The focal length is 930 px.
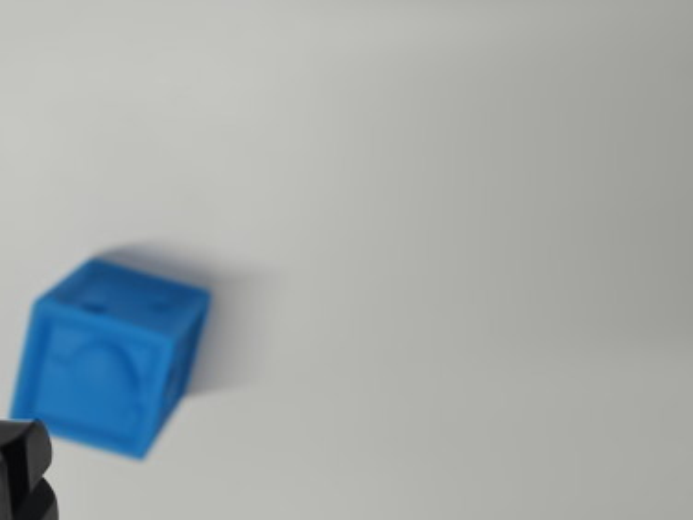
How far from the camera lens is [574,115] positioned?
1.203 ft

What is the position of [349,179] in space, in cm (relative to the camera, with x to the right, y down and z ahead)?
(0.1, -3.3, 38.6)

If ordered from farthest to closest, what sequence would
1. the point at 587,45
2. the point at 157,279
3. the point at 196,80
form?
the point at 157,279 → the point at 196,80 → the point at 587,45

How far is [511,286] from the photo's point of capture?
1.288 ft

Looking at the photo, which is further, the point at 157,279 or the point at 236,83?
the point at 157,279

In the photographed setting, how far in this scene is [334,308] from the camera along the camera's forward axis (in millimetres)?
405

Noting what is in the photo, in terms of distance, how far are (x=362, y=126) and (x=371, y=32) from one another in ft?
0.125

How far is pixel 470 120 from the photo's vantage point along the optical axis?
37.2 centimetres

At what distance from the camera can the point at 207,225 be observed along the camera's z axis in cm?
40.0

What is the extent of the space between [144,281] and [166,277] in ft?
0.034

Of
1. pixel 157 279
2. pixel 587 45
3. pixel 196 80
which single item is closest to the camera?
pixel 587 45

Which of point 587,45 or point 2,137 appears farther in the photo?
point 2,137

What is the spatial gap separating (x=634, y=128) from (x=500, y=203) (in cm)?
6.3

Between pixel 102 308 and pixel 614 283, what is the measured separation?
0.677 feet

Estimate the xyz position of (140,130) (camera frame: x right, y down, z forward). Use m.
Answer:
(-0.083, -0.053, 0.390)

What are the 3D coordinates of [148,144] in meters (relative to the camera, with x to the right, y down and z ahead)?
(-0.081, -0.048, 0.391)

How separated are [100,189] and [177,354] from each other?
80 mm

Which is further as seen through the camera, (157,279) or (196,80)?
(157,279)

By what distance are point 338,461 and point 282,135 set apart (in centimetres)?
15.0

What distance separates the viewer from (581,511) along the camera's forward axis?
423mm

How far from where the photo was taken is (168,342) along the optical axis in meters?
0.362

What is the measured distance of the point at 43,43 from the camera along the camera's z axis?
383 millimetres

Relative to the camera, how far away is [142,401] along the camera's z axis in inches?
14.56
